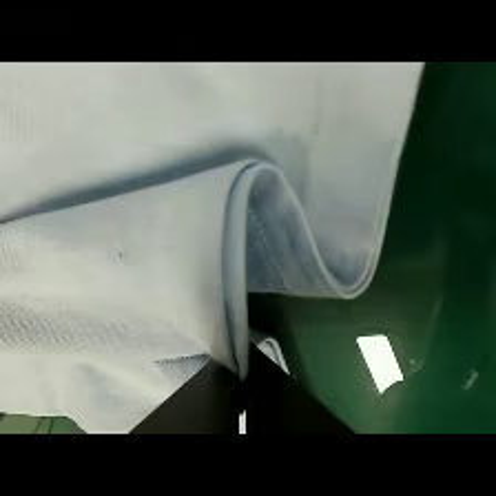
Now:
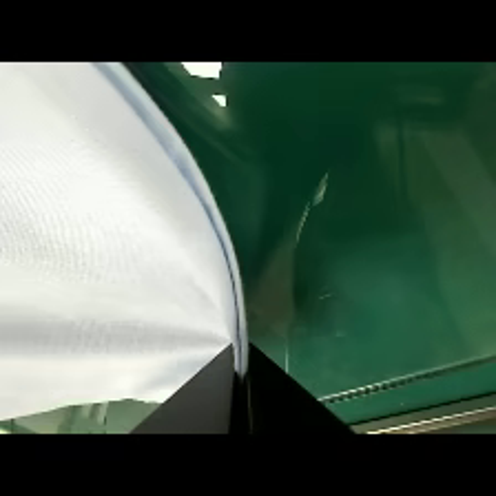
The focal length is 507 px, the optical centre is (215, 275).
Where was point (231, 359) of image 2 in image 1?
on the gripper
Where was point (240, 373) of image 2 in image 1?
on the gripper
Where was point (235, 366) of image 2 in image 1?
on the gripper
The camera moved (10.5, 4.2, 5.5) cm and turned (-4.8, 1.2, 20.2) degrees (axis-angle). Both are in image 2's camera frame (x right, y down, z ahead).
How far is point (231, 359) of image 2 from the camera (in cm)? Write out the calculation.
Same point in image 1: it moves with the camera, so can't triangulate
Depth ≈ 15.1 cm
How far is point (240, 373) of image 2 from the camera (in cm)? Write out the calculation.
Same point in image 1: it moves with the camera, so can't triangulate
Depth ≈ 14.1 cm
